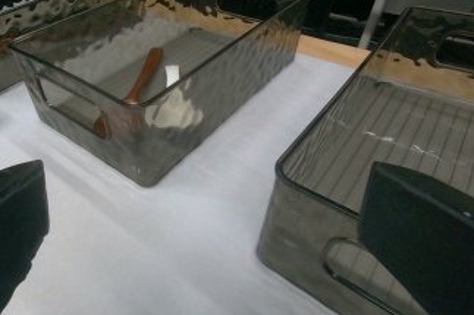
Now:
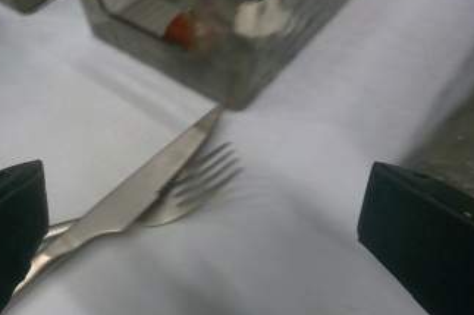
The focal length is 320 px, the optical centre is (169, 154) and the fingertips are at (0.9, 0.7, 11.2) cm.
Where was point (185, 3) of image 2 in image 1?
[99, 105]
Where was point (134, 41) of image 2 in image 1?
[69, 128]
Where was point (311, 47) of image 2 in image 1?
[216, 135]
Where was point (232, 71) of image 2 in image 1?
[137, 156]
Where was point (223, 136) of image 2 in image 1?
[133, 209]
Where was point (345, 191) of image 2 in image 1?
[226, 255]
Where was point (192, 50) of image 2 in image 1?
[108, 138]
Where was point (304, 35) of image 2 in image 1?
[207, 127]
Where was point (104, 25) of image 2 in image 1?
[47, 113]
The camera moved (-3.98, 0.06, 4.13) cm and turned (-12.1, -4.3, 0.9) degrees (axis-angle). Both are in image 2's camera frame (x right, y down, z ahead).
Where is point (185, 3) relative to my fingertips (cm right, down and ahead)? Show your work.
Match in image 1: (99, 105)
Lens distortion: small
Without the rotation = (99, 105) rotated by (12.1, 4.3, -0.9) degrees = (119, 35)
Shift in x = 119 - 185 = -66 px
Pixels from centre = 119 - 169 = -50 px
Depth = (focal length · move right - pixels from centre · move ahead) / shift = (320 · (-3.98) - (-50) · 4.13) / (-66) = (-1273.6 - (-206.5)) / (-66) = -1067.1 / (-66) = 16.2 cm
Right of the camera = (x - centre x) · depth / focal length = (185 - 169) · 16.2 / 320 = 0.8 cm
Down from the camera = (y - centre y) · depth / focal length = (3 - 154) · 16.2 / 320 = -7.6 cm
Offset = (right, down, depth) - fingertips = (0.8, -7.6, 16.2) - (0.9, 0.7, 11.2) = (-0.1, -8.3, 5.0) cm
If I closed now, would that point be between the fingertips? no
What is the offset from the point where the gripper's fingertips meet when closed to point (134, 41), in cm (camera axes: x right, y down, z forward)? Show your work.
Match in image 1: (69, 128)
Lens distortion: small
Without the rotation = (69, 128) rotated by (12.1, 4.3, -0.9) degrees = (91, 60)
Shift in x = 91 - 134 = -43 px
Pixels from centre = 91 - 169 = -78 px
Depth = (focal length · move right - pixels from centre · move ahead) / shift = (320 · (-3.98) - (-78) · 4.13) / (-43) = (-1273.6 - (-322.14)) / (-43) = -951.46 / (-43) = 22.1 cm
Right of the camera = (x - centre x) · depth / focal length = (134 - 169) · 22.1 / 320 = -2.4 cm
Down from the camera = (y - centre y) · depth / focal length = (41 - 154) · 22.1 / 320 = -7.8 cm
Offset = (right, down, depth) - fingertips = (-2.4, -7.8, 22.1) - (0.9, 0.7, 11.2) = (-3.3, -8.5, 10.9) cm
If I closed now, would that point be between the fingertips? no
